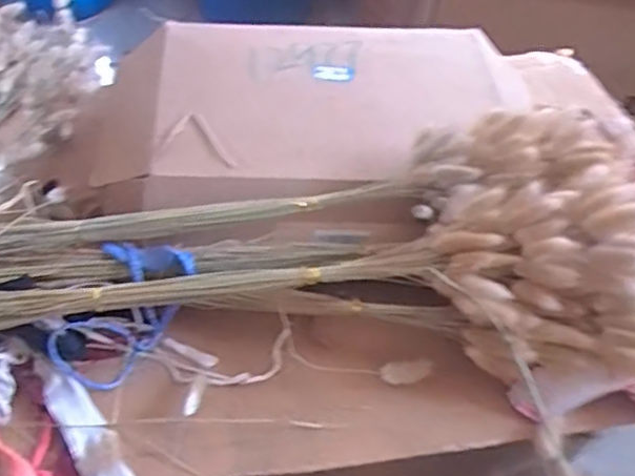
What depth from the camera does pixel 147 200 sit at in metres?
0.61

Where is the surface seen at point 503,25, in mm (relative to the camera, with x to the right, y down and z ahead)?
(321, -370, 1230)

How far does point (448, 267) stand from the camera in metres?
0.51

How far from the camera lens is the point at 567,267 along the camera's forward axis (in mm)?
511

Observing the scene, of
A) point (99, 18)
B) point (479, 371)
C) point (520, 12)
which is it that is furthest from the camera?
point (99, 18)

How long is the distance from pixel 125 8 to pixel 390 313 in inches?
58.69

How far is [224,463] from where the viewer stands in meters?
0.52

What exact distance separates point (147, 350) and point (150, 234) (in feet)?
0.32

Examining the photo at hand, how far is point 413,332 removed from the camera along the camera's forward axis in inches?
23.18

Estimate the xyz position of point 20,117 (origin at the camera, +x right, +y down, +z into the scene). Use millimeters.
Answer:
(-294, -120, 661)

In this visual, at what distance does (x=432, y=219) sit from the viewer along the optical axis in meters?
0.56

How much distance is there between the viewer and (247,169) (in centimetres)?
61.6

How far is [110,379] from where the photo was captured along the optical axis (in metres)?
0.57

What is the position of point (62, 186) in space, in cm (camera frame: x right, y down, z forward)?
(-25.9, -5.2, 68.3)

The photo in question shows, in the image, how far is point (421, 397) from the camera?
1.866 feet

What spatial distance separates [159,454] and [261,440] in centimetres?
7.8

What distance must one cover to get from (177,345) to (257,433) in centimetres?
10.9

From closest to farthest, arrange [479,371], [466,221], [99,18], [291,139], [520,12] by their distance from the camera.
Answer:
[466,221]
[479,371]
[291,139]
[520,12]
[99,18]

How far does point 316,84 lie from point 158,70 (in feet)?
0.54

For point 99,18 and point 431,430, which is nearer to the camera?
point 431,430

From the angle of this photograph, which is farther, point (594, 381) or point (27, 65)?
point (27, 65)

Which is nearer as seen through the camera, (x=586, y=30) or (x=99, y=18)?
(x=586, y=30)

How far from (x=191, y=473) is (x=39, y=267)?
209 millimetres
